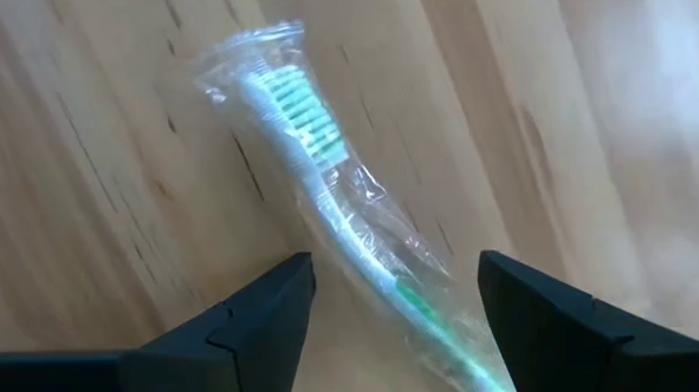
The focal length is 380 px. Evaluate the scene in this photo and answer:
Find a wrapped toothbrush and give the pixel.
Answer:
(340, 211)

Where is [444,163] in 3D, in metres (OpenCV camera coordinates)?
(0.023, -0.008, 0.094)

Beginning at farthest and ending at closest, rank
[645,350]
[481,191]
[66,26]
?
[481,191], [66,26], [645,350]

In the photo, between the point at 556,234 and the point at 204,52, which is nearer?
the point at 204,52

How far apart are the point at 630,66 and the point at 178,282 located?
127 millimetres

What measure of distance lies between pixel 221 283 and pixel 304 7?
6.3cm

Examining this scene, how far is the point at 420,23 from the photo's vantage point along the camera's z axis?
8.7cm

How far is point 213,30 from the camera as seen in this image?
79mm

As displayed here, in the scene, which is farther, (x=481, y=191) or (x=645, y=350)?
(x=481, y=191)

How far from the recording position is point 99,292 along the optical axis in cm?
8.6

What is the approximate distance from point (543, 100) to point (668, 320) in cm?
8.5

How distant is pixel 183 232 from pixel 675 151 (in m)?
0.133

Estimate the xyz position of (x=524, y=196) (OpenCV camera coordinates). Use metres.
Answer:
(0.047, 0.000, 0.100)

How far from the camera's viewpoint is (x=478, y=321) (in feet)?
0.332

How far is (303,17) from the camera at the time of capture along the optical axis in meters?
0.083

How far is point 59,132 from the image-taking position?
79 mm

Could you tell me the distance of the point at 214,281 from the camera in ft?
0.283

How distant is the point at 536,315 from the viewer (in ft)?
0.248
